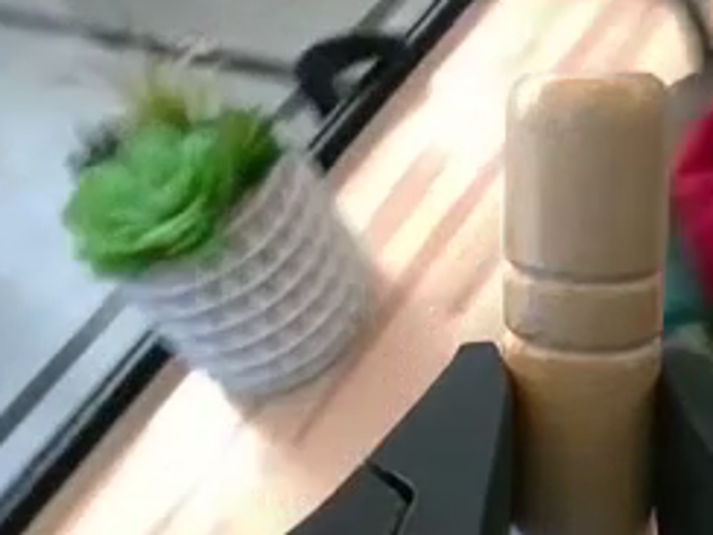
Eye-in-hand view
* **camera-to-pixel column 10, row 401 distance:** 2195 mm
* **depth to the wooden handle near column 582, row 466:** 93 mm
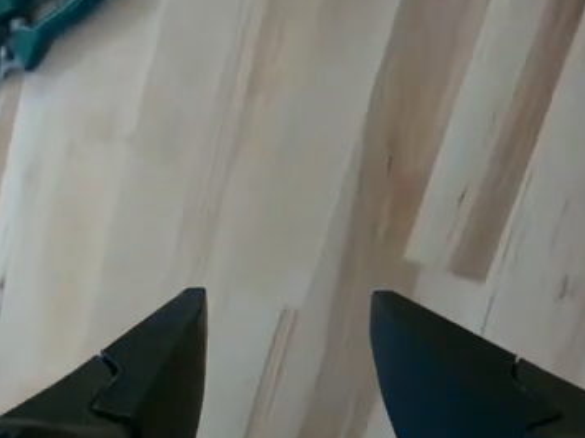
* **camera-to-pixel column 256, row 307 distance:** 324 mm
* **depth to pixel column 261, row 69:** 316 mm
